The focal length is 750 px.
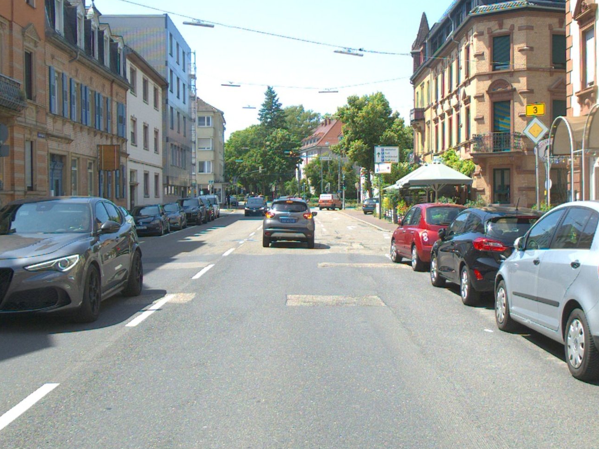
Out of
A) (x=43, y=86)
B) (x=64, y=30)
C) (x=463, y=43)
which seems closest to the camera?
(x=43, y=86)

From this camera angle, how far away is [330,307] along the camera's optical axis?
36.1ft

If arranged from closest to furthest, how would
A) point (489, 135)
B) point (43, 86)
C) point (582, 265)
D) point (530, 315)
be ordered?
point (582, 265) < point (530, 315) < point (43, 86) < point (489, 135)

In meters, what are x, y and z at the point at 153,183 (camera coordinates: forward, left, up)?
(52.93, 10.28, 2.76)

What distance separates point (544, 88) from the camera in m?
39.1

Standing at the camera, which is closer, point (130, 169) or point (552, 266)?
point (552, 266)

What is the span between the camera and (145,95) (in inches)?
2013

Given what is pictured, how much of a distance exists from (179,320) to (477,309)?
4.29 meters

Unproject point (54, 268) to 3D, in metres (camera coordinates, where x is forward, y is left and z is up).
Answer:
(9.72, 3.16, -0.54)

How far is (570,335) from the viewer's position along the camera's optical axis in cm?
705

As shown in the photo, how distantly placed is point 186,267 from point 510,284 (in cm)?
971

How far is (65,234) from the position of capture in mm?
10453

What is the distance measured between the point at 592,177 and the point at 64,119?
70.5ft

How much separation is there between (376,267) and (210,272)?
416 cm

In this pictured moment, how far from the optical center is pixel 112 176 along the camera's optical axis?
41.4 meters

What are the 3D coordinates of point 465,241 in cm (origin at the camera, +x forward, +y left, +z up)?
(1114, -248, -24)

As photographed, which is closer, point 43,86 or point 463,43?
point 43,86

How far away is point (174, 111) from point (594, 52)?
40529mm

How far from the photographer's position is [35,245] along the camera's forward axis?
9.92 meters

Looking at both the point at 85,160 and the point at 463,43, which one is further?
the point at 463,43

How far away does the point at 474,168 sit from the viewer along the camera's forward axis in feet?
135

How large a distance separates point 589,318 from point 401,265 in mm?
11645

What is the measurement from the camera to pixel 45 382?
21.2 ft
